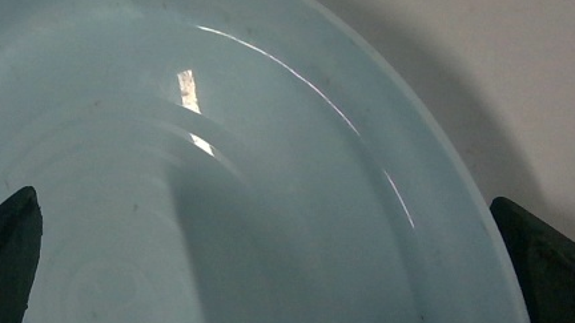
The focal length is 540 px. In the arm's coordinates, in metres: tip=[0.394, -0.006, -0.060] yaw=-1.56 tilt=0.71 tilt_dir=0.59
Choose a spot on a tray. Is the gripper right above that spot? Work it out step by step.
Tray: at (179, 198)
Going straight down, the gripper lands at: (287, 199)
Gap right in the image: about -0.026 m
Gap up in the image: about -0.002 m
Image right, in the arm's axes = (cos(yaw), sin(yaw)) = (cos(-1.56), sin(-1.56)) = (0.011, -1.000)
Image up, in the arm's axes = (-sin(yaw), cos(yaw)) = (1.000, 0.011)
Move = gap right * image right + gap up * image up = -0.026 * (0.011, -1.000) + (-0.002) * (1.000, 0.011) = (-0.002, 0.026) m
New position = tip + move = (0.394, -0.006) + (-0.002, 0.026) = (0.392, 0.020) m
Distance to move = sqrt((-0.002)^2 + 0.026^2) = 0.026 m
Lined up (within 0.02 m)? 0.026 >= 0.02, so no
